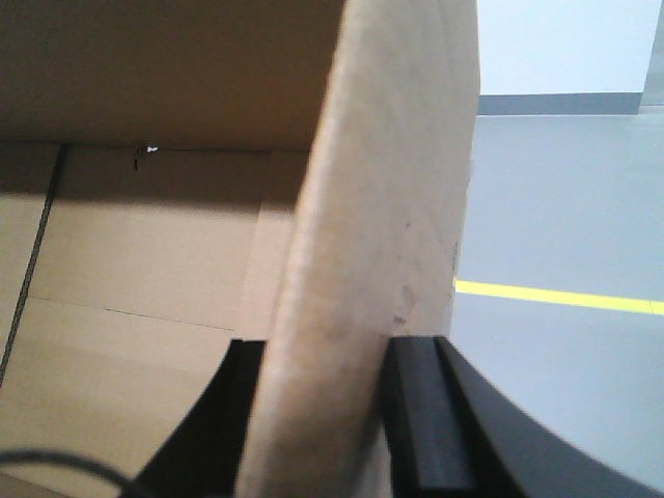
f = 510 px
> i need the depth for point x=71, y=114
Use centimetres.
Maybe 36.5 cm.
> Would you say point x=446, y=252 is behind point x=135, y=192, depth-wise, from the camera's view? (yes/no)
No
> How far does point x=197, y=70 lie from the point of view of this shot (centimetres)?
27.4 cm or so.
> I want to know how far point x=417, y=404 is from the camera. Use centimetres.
I'd say 8.7 cm.
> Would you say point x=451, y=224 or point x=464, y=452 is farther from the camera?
Point x=451, y=224 is further away.
